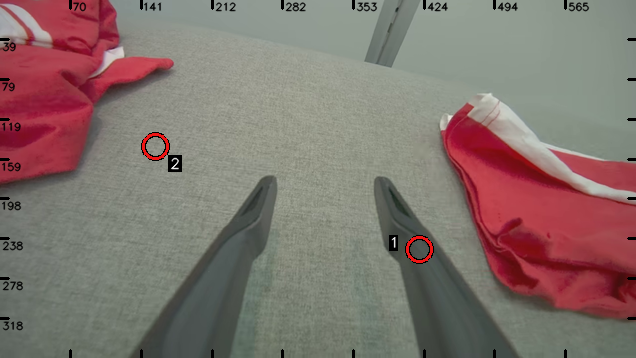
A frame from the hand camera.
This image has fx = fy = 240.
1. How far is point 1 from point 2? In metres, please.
0.156 m
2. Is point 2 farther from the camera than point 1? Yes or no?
yes
